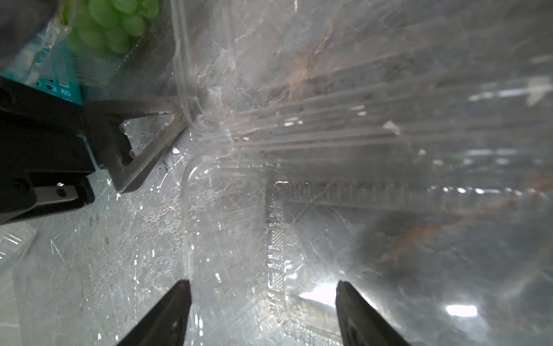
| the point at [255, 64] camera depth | 137 mm |
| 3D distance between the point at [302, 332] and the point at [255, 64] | 167 mm |
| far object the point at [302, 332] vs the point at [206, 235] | The point at [206, 235] |
